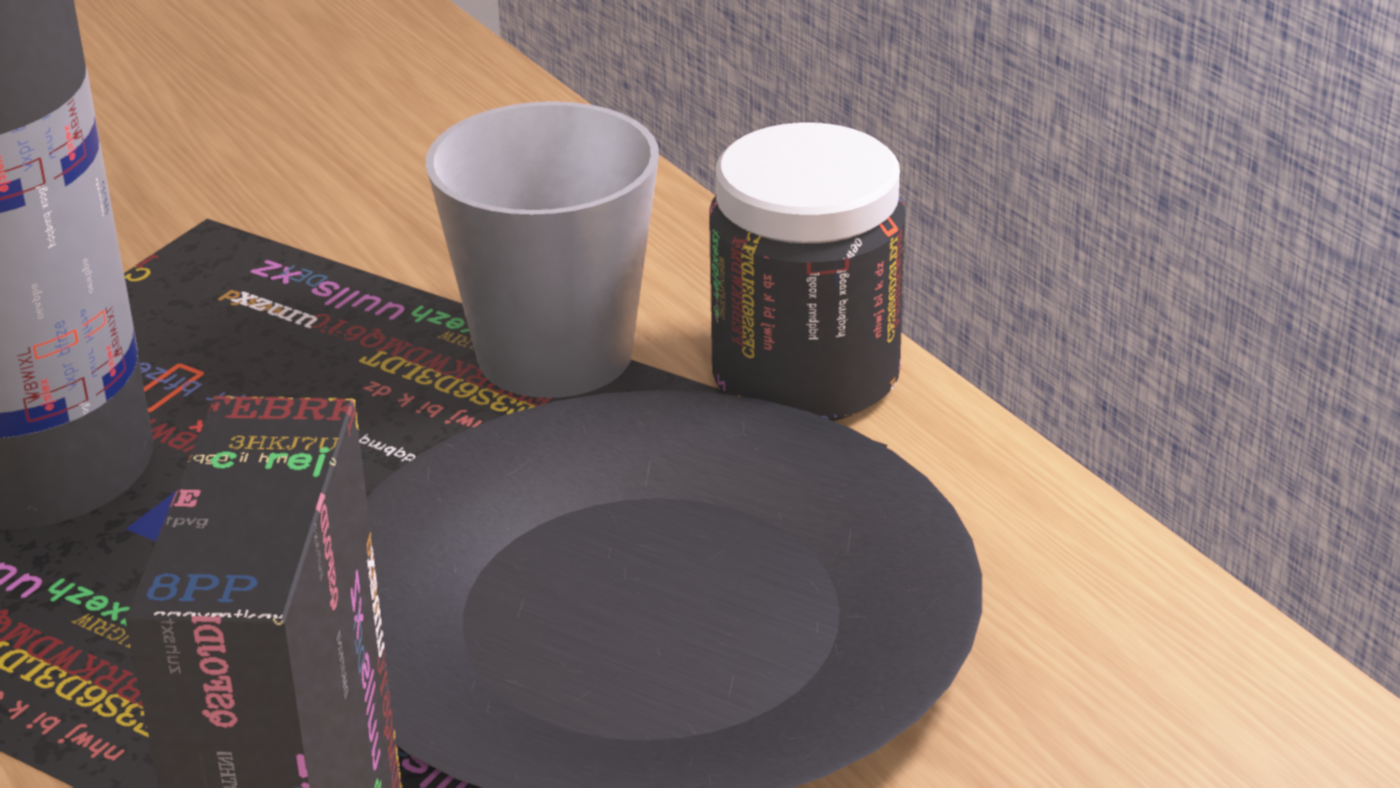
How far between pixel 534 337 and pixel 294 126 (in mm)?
264

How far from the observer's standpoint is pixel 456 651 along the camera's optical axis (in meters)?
0.789

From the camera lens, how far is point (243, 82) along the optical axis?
3.756 feet

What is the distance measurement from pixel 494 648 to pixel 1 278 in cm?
20.6

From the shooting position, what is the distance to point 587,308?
2.931 feet

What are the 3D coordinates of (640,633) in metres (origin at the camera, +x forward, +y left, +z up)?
(0.797, 0.020, -0.080)

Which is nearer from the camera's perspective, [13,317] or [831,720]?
[831,720]

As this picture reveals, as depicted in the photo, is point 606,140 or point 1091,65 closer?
point 606,140

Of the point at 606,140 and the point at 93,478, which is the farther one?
the point at 606,140

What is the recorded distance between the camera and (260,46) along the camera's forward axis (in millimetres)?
1177

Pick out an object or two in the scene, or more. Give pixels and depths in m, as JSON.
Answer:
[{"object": "cup", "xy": [549, 262], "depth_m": 0.874}, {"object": "plate", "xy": [665, 595], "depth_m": 0.813}]

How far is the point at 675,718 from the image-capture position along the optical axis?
76.2cm

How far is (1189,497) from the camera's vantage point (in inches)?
50.90

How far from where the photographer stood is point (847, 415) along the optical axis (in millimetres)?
897

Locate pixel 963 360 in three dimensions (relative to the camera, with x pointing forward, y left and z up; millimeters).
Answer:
(1438, -158, 20)

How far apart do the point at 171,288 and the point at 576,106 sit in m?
0.194

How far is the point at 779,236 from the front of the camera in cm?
85.4

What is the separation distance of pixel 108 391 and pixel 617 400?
0.600 feet
